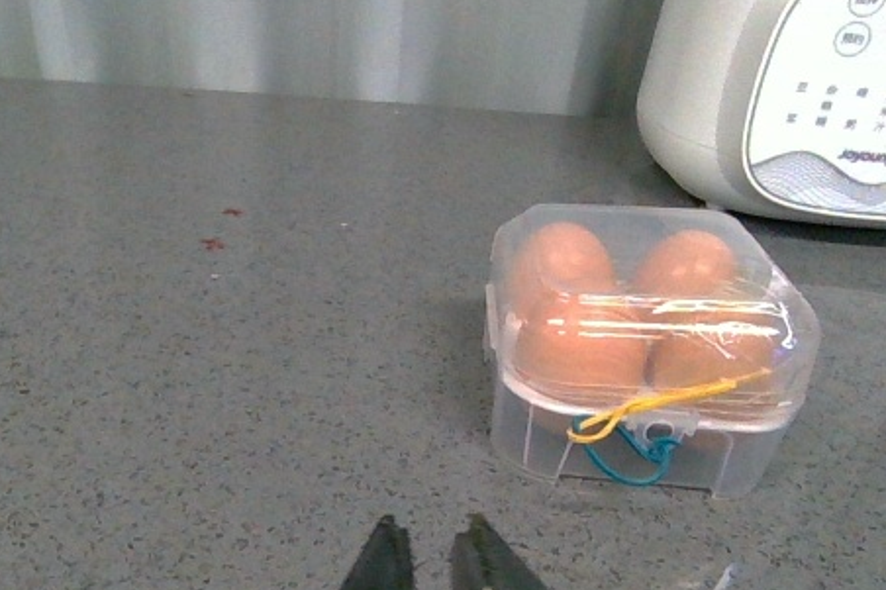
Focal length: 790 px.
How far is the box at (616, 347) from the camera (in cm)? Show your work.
Real size ≈ 10.4 cm
Endpoints: (484, 341), (815, 357)
Size in pixels = √((815 − 484)² + (357 − 341)²) = 331 px
Depth = focal length × real size / size in pixels = 790 × 10.4 / 331 = 24.8 cm
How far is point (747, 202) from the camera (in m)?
0.467
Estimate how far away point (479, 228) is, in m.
0.456
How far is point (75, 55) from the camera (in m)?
0.710
